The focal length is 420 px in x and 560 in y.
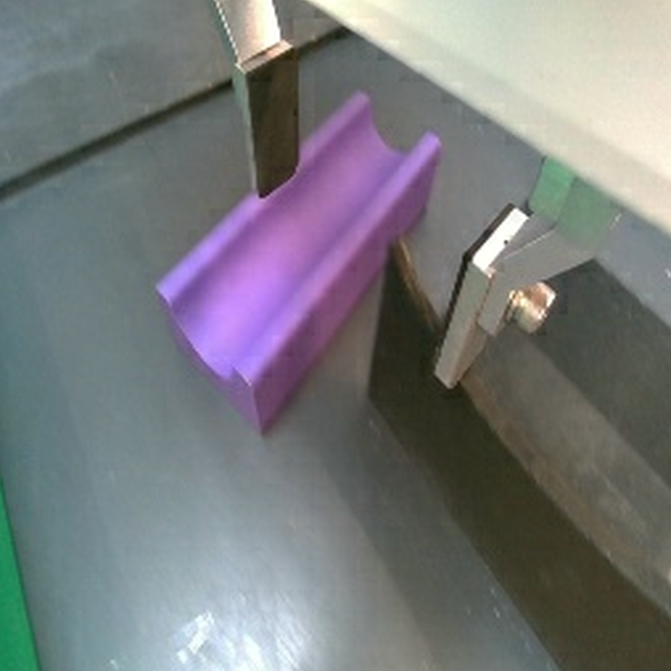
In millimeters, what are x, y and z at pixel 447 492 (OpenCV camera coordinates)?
(46, 48, 170)

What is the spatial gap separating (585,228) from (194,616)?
6.19 inches

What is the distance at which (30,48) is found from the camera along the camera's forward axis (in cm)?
24.2

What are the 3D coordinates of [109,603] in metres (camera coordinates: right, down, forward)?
(-0.085, 0.076, 0.153)

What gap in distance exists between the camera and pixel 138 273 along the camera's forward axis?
0.224 metres

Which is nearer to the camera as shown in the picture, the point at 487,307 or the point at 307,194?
the point at 487,307

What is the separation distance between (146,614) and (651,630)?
160 mm

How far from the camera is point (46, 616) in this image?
150 mm

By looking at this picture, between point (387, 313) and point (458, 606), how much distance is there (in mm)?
89

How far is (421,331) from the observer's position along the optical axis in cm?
14.0

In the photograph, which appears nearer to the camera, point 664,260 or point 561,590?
point 561,590

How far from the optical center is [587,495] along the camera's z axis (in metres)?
0.172

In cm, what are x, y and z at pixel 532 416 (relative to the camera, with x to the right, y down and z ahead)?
(8.9, 2.7, 18.7)

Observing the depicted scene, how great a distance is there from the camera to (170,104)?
0.282 meters

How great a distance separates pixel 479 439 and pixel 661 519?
9.5 cm

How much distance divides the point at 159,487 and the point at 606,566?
16.0 centimetres

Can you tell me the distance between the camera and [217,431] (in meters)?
0.185

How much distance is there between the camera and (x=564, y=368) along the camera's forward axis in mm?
197

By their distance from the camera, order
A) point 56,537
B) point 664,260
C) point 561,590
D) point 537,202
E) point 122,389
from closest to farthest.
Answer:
point 537,202, point 561,590, point 56,537, point 122,389, point 664,260

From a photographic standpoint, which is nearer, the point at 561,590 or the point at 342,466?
the point at 561,590

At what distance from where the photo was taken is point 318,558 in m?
0.163

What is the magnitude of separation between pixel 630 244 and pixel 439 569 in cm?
19.4

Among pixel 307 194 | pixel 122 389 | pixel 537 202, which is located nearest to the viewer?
pixel 537 202
